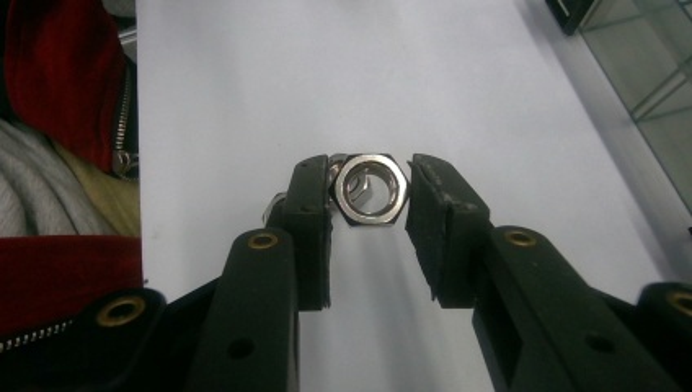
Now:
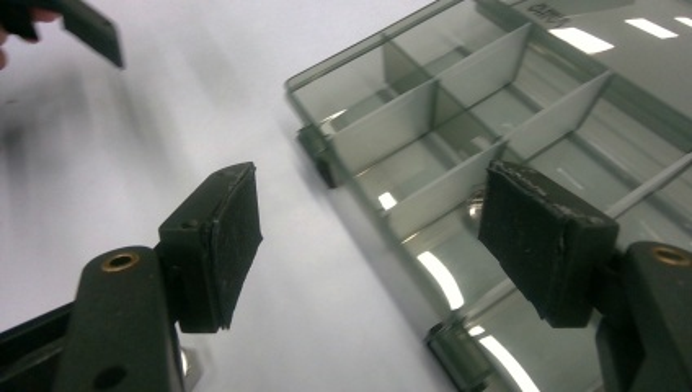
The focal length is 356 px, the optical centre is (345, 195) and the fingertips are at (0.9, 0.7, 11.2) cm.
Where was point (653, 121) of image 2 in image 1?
out of view
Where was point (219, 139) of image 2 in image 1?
out of view
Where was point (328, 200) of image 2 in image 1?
[554, 48]
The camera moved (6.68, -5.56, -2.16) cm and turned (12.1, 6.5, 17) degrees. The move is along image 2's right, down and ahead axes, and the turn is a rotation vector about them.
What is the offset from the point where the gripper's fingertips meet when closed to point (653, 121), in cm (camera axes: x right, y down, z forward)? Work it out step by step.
Same point in image 1: out of view, so can't triangulate
Depth ≈ 16.0 cm
Right of the camera ≈ 14.0 cm
Down from the camera ≈ -3.4 cm
From the fingertips = (right, down, depth) − fingertips = (14.0, -3.4, 16.0) − (0.9, 0.7, 11.2) = (13.1, -4.1, 4.8) cm
Between the fingers? no
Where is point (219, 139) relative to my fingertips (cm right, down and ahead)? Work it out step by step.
Same point in image 1: out of view, so can't triangulate
Depth ≈ 23.8 cm
Right of the camera = (x − centre x) × depth ÷ focal length = (219 − 345) × 23.8 ÷ 356 = -8.4 cm
Down from the camera = (y − centre y) × depth ÷ focal length = (139 − 195) × 23.8 ÷ 356 = -3.7 cm
From the fingertips = (right, down, depth) − fingertips = (-8.4, -3.7, 23.8) − (0.9, 0.7, 11.2) = (-9.3, -4.4, 12.6) cm
Between the fingers? no
